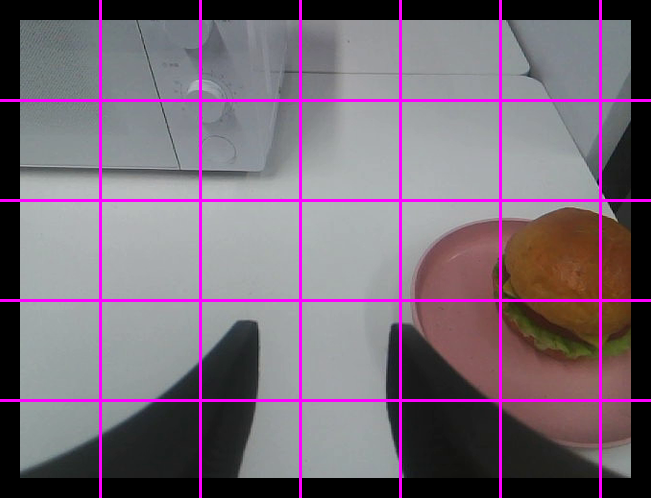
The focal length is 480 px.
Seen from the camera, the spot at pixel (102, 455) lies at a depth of 6 cm.
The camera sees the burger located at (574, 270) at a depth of 34 cm.
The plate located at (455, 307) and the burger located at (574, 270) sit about 11 cm from each other.
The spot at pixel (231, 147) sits 50 cm from the camera.
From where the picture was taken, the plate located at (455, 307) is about 42 cm away.
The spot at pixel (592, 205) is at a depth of 50 cm.
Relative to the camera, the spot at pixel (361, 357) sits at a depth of 39 cm.
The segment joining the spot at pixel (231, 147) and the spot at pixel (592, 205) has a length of 38 cm.
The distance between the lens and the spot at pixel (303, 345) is 40 cm.
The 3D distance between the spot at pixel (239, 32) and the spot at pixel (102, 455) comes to 40 cm.
